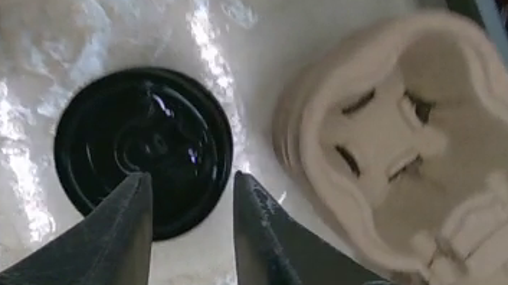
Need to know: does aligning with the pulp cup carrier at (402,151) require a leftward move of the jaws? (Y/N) N
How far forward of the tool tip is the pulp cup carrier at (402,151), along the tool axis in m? 0.095 m
